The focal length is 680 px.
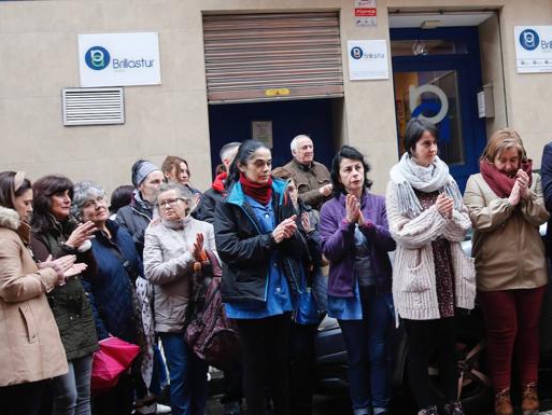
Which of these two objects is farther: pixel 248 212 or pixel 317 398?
pixel 317 398

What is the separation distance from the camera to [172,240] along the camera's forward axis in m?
4.77

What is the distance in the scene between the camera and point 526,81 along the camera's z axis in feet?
32.2

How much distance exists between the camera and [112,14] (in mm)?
8850

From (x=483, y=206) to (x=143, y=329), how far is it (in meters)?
2.47

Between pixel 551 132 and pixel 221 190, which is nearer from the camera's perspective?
pixel 221 190

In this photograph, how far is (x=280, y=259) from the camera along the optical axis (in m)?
4.19

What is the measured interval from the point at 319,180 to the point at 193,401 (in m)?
2.67

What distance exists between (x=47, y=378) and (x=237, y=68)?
6.16 meters

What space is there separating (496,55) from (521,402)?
6.45 metres

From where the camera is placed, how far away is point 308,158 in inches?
262

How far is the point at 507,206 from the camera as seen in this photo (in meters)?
4.37

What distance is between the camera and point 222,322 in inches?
181

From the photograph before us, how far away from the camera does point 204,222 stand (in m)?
5.01

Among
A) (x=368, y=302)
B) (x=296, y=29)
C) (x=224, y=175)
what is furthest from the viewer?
(x=296, y=29)

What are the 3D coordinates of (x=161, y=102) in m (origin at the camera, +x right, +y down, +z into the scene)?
(-1.48, -1.35, 8.92)

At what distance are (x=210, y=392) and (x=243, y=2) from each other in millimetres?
5272

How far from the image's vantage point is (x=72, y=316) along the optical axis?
4.09 m

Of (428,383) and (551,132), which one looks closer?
(428,383)

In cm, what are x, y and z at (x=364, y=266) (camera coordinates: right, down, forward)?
(60, 40, 460)

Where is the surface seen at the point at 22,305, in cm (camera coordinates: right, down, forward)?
(-137, 53, 374)

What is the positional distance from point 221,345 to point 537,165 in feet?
22.8

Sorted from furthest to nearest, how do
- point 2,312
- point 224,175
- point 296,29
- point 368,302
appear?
point 296,29, point 224,175, point 368,302, point 2,312
